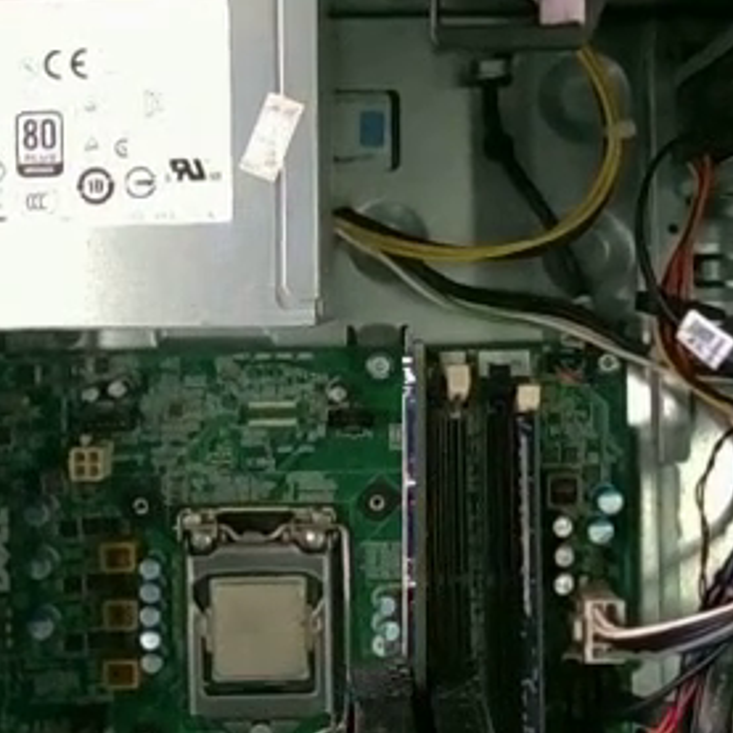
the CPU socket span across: 0.048 m
